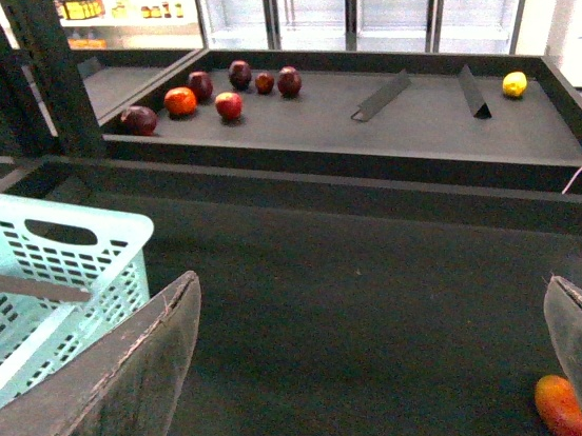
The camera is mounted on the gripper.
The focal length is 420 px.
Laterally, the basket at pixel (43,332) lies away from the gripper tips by 27.4 cm left.
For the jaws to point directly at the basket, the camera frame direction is down.
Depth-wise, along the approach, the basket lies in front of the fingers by 18.6 cm.
